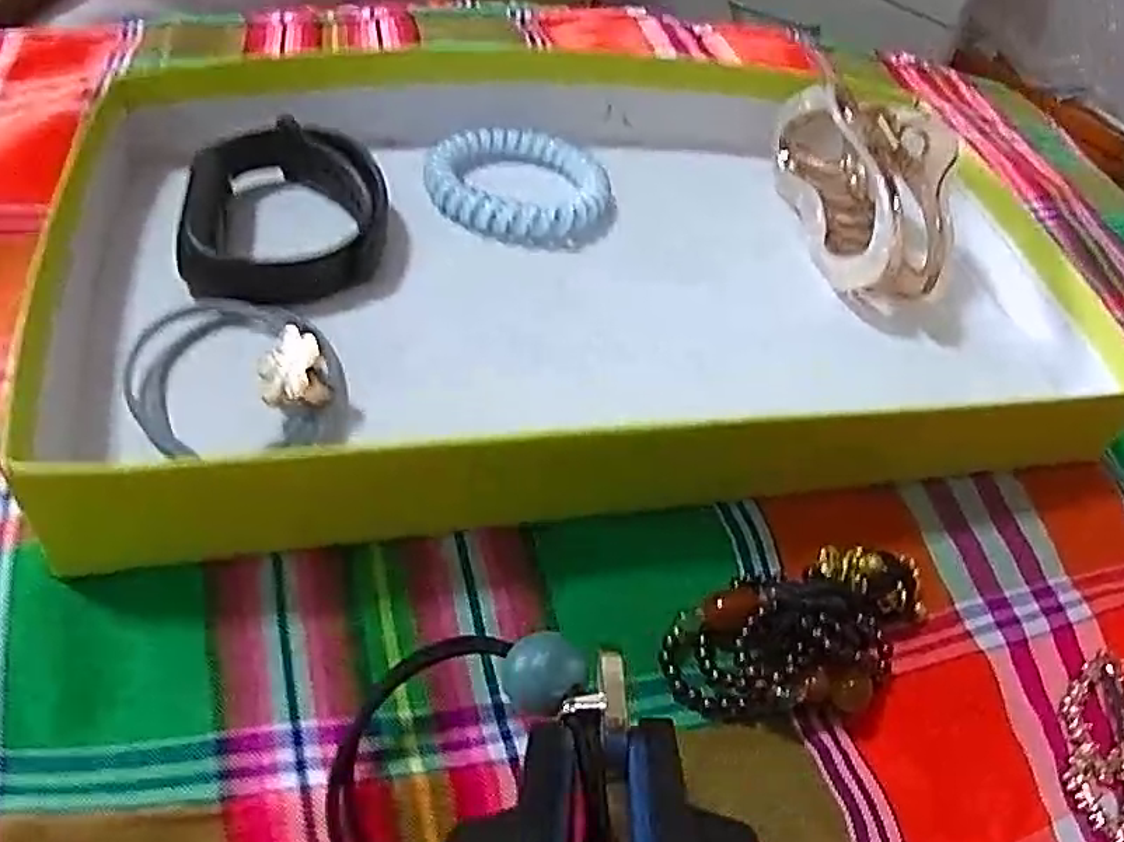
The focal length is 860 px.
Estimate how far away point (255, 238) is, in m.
0.208
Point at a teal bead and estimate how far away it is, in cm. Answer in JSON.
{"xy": [541, 670], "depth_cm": 12.9}
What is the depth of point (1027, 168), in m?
0.338
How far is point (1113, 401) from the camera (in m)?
0.200
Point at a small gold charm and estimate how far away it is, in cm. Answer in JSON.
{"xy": [293, 378], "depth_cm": 16.7}
